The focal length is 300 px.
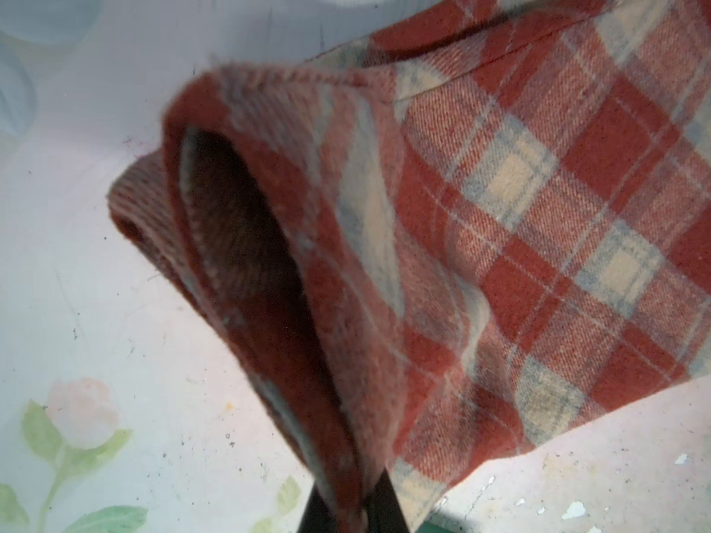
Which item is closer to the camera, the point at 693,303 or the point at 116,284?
the point at 116,284

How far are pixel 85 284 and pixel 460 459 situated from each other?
244 millimetres

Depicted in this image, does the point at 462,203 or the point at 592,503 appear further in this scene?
the point at 592,503

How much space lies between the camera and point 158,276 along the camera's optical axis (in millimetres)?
164

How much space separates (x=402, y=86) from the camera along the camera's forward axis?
0.527ft

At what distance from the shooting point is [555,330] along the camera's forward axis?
20.1 centimetres

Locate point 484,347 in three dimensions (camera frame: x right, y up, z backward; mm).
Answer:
(83, -49, -191)

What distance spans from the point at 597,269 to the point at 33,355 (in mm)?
344

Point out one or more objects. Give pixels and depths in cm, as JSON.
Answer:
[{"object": "cloth", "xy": [534, 253], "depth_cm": 19.1}]

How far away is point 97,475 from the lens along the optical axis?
179 mm

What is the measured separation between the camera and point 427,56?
0.161 metres

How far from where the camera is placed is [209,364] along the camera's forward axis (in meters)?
0.178

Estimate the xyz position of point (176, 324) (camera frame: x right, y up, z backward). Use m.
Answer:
(-0.104, -0.032, -0.171)

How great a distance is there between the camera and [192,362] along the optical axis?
176 millimetres

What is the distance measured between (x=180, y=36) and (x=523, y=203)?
20.0 cm

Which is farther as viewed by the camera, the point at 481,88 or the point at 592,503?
the point at 592,503

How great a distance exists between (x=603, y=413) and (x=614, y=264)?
0.341 feet

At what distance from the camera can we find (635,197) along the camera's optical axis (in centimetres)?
19.5
